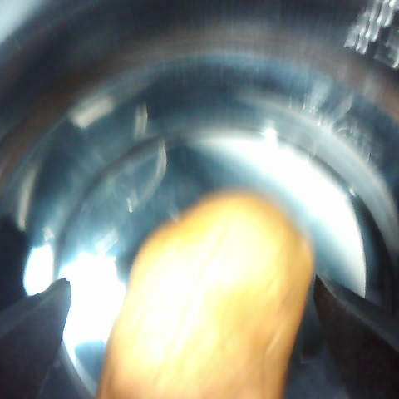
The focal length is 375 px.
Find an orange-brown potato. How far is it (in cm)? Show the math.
Location: (207, 303)
Opposite edges: (128, 284), (298, 325)
Apparent size = √((298 - 128)² + (325 - 284)²) = 175 px
Actual size ≈ 4.1 cm
Distance from the camera = focal length × actual size / apparent size = 375 × 4.1 / 175 = 8.8 cm
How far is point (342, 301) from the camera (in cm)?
10.6
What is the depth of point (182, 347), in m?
0.08
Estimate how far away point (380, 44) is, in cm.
11.1
